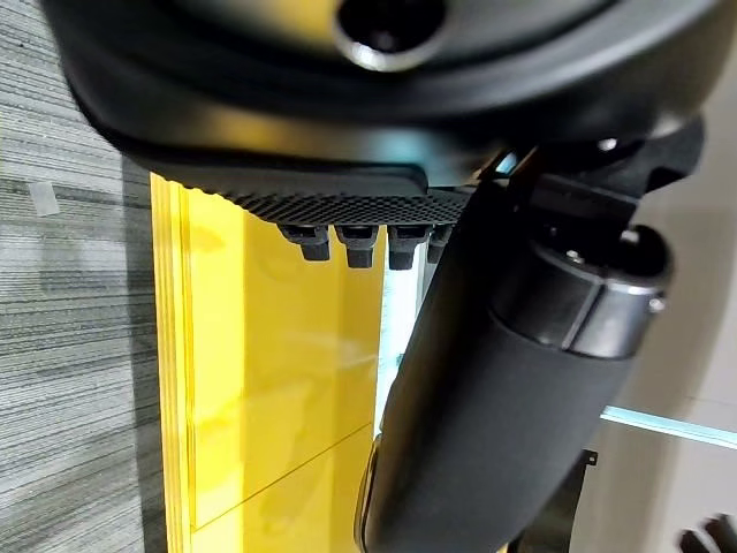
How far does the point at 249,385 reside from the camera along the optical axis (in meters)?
0.52

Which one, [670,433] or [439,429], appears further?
[670,433]

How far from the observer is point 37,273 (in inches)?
18.45

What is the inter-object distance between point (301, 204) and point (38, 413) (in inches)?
25.68

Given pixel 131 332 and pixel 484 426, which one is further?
pixel 131 332

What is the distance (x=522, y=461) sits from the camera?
6.3cm

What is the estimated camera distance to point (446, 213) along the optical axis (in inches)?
3.58

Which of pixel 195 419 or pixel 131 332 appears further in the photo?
pixel 131 332

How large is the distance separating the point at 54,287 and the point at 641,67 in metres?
0.67

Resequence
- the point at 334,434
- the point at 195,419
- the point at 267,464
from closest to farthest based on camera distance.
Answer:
the point at 195,419
the point at 267,464
the point at 334,434

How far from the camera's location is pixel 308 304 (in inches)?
24.08

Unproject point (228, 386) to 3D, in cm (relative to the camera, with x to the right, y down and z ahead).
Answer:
(-22.4, 13.4, 49.4)

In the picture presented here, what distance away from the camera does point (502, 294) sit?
5.1 cm

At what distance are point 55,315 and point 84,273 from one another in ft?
0.22

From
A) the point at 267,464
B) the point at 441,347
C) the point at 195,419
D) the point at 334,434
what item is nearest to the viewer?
the point at 441,347

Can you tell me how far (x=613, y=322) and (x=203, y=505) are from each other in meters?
0.60

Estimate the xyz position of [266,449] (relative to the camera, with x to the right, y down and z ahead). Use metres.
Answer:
(-0.196, 0.257, 0.568)

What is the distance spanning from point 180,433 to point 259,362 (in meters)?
0.13

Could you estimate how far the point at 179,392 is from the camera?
0.43 metres

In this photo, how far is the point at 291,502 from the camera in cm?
64.3

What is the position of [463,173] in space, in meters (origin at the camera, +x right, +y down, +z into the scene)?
(0.013, -0.020, 0.060)

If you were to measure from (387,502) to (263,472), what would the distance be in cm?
58.7

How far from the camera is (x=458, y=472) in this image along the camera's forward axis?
0.07m
